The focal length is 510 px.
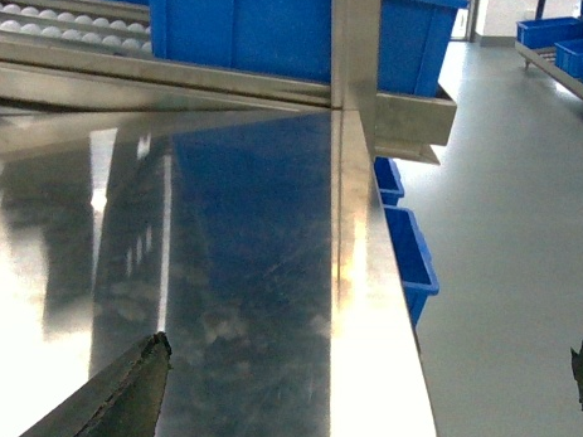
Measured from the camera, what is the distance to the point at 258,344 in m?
0.31

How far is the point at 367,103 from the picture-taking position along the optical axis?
0.72 m

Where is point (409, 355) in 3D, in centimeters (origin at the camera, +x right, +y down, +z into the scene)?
(7.1, 8.3, 29.4)

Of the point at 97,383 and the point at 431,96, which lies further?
the point at 431,96

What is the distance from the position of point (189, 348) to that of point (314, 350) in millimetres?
76

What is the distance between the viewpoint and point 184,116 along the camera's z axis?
723mm

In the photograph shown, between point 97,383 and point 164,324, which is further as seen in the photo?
point 164,324

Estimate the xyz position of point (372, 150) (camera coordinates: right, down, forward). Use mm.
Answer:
(121, -101, 746)

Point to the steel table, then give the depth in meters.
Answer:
[239,299], 0.351 meters

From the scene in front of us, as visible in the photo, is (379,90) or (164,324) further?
(379,90)

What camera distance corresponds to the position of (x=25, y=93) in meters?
0.76

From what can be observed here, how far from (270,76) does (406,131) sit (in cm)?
22.8

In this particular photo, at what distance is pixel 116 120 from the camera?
71.7 centimetres

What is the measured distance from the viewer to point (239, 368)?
292mm

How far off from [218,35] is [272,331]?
23.24 inches

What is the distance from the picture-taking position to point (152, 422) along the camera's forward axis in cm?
9.6

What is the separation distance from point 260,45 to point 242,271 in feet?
1.65

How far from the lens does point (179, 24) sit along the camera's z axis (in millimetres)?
782
